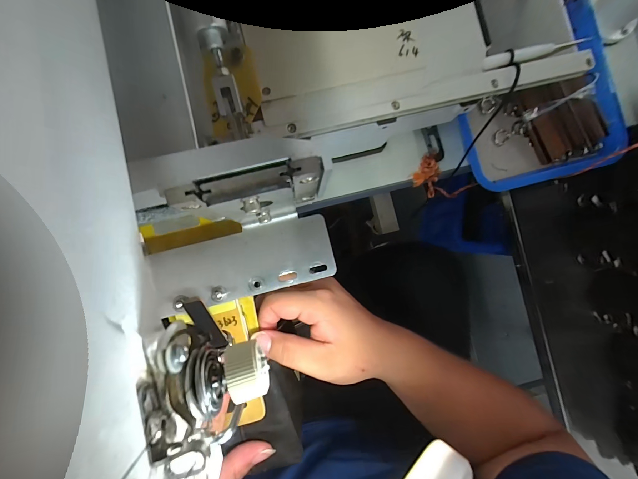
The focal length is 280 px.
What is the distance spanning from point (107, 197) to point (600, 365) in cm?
76.4

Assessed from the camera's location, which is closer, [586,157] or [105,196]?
[105,196]

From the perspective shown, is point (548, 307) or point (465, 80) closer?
point (465, 80)

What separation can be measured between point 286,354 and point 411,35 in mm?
304

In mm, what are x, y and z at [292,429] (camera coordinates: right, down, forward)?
(-23, 162, 242)

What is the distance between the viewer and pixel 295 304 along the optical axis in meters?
0.233

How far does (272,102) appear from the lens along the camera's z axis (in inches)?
10.15

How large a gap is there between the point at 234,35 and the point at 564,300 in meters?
0.700

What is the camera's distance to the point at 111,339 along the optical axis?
0.070 metres

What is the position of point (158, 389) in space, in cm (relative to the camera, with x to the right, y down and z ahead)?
(-5.0, 4.6, 8.8)

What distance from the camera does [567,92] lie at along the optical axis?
14.41 inches

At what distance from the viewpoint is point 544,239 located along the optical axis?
1.863ft

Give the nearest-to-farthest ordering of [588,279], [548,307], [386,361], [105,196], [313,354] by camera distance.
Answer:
[105,196] < [313,354] < [386,361] < [588,279] < [548,307]

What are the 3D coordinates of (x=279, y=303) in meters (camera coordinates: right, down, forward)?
(-0.033, 0.053, 0.236)

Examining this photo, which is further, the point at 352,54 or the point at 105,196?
the point at 352,54

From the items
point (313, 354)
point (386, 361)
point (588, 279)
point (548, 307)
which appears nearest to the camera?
point (313, 354)

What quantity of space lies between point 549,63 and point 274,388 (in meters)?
0.417

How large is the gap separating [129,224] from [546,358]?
681mm

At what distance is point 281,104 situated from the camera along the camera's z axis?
25.9cm

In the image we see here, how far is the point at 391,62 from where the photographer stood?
0.265m

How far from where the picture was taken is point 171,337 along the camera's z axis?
3.80 inches

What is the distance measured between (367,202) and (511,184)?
70.6cm

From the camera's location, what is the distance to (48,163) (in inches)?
2.60
